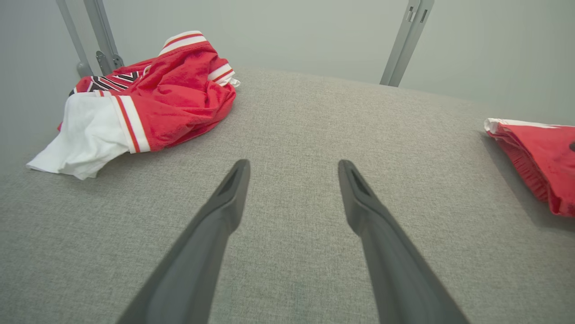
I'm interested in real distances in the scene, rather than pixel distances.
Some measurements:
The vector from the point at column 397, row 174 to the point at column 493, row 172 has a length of 132 mm.
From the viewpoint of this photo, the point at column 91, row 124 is 180 mm away.
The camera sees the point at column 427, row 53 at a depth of 698 mm.
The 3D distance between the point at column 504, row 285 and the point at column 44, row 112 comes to 944 mm.
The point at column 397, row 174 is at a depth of 234 mm.
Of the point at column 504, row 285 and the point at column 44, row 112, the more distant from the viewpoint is the point at column 44, row 112.
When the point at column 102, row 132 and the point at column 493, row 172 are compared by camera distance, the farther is the point at column 493, row 172.
